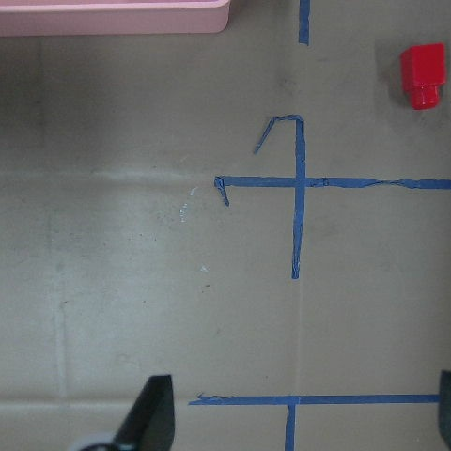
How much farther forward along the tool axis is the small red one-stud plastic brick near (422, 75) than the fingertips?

Looks like 26.2 cm.

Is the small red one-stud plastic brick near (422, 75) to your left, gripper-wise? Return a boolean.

false

